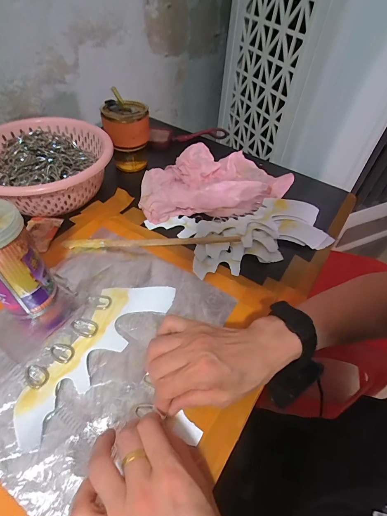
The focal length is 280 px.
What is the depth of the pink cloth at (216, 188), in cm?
50.9
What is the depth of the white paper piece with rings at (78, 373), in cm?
33.0
